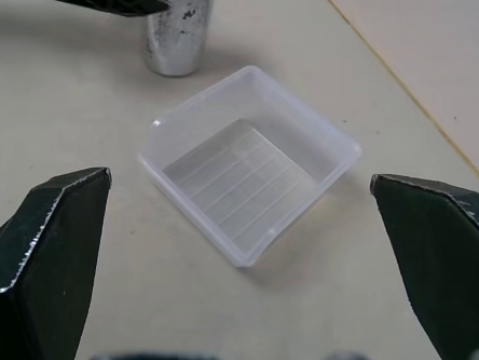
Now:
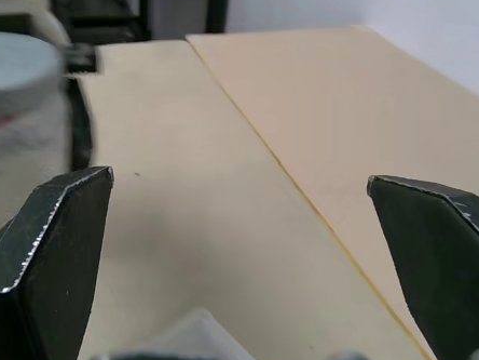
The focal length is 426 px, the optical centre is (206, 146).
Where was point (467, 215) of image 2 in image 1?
on the gripper
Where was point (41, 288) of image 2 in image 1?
on the gripper
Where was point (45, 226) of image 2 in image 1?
on the gripper
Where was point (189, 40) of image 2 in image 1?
out of view
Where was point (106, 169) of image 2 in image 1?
on the gripper
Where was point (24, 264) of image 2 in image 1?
on the gripper
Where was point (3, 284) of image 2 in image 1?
on the gripper
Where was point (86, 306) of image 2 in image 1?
on the gripper
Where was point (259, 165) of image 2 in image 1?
out of view
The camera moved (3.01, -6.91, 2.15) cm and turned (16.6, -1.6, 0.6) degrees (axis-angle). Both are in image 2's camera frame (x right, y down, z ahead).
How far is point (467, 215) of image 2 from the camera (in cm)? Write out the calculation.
In image 1: it moves with the camera, so can't triangulate
Depth by eye ≈ 6.9 cm
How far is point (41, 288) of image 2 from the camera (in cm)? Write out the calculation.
In image 1: it moves with the camera, so can't triangulate
Depth by eye ≈ 6.2 cm
